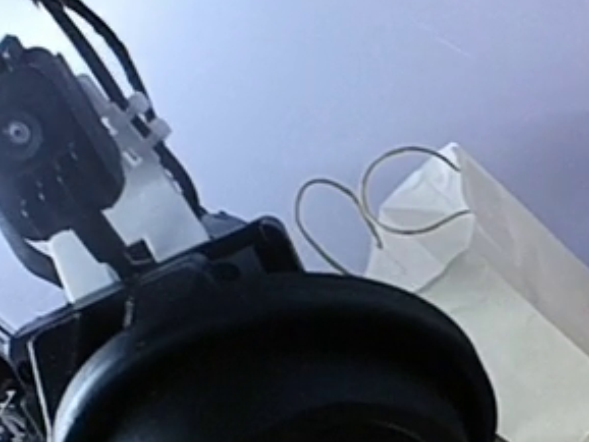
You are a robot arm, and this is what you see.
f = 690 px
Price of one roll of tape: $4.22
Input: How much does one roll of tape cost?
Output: $4.22
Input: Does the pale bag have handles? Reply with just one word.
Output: Yes
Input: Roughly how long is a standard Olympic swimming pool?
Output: 50 metres
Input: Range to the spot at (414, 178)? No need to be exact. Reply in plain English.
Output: From the viewpoint of this photo, the spot at (414, 178) is 0.65 m away.
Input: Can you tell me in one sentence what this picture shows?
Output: A close-up of black and white robot parts with dark cables and a rounded black piece in front, next to a pale paper bag with thin looped handles on a plain light bluish surface.
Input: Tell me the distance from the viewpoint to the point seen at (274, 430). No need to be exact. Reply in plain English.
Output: The point seen at (274, 430) is at a depth of 0.10 m.
